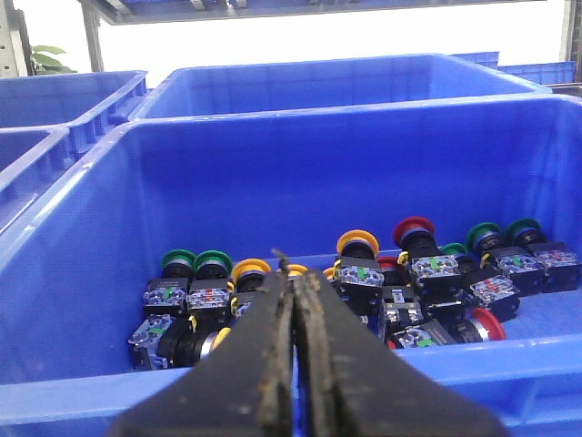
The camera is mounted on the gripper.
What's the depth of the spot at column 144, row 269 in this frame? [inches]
16 in

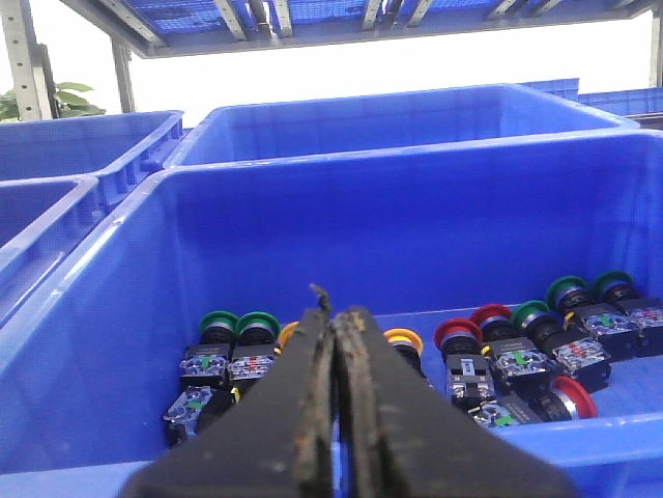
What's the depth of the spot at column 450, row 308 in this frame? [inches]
19 in

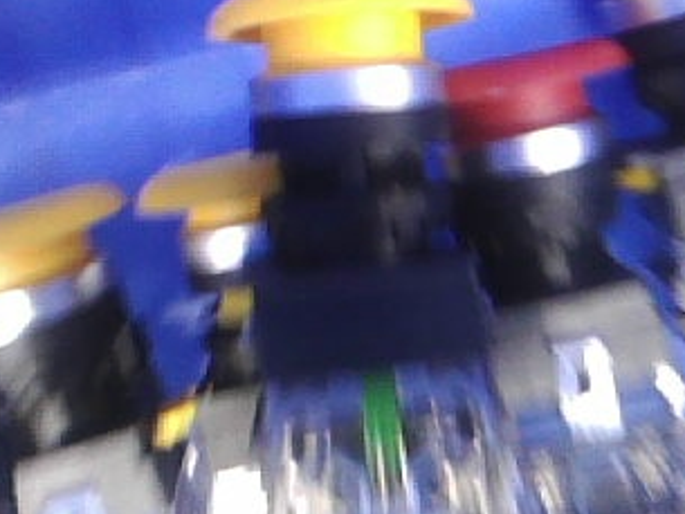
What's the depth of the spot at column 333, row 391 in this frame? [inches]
6 in

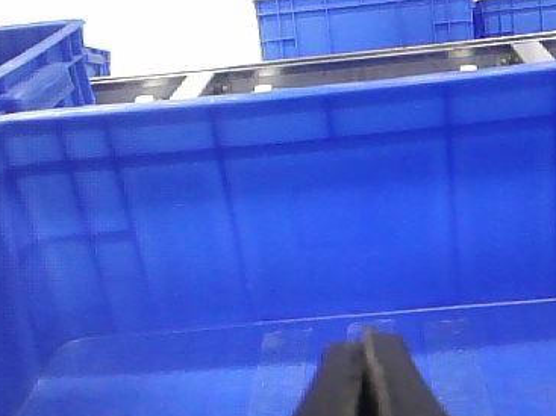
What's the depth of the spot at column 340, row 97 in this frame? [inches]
17 in

